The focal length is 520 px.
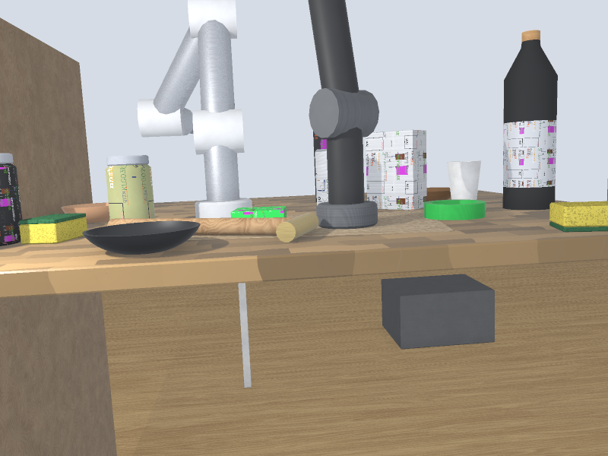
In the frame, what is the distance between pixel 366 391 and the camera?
226.9 cm

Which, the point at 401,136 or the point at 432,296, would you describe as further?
the point at 432,296

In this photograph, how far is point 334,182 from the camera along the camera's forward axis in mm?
778

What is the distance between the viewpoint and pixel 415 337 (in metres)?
2.734

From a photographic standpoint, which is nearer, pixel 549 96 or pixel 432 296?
pixel 549 96

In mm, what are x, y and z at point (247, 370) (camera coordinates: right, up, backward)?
(-256, -643, -2337)

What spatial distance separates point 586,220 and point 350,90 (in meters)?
0.362

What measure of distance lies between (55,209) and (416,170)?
82.1cm

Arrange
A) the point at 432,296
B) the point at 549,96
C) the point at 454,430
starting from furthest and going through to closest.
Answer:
the point at 432,296, the point at 454,430, the point at 549,96

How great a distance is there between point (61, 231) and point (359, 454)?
1.399 m

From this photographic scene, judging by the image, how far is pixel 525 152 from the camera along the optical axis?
90.4cm

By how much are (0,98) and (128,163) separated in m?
0.351

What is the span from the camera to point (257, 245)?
25.95 inches

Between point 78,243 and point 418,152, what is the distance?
625 millimetres

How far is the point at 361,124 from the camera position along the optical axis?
76.7 cm

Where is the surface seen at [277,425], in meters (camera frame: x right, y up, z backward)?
(-0.102, -0.765, -2.008)

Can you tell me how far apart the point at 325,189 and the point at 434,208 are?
0.215 m

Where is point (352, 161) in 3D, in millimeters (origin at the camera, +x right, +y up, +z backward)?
(72, 99, -769)

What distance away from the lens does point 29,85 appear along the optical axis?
43.12 inches

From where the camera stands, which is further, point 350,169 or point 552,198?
point 552,198

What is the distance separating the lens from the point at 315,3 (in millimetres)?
769

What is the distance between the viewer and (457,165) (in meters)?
1.016

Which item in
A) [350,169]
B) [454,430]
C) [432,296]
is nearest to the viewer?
[350,169]
